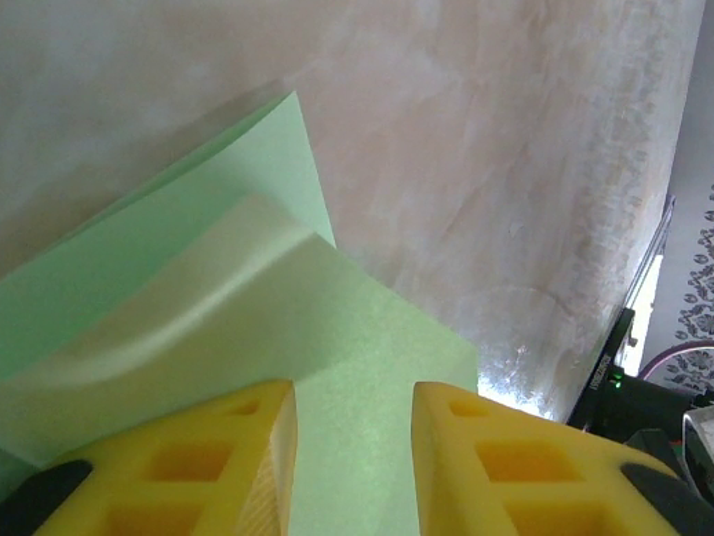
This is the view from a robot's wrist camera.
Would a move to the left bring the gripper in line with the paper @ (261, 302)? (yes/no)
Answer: yes
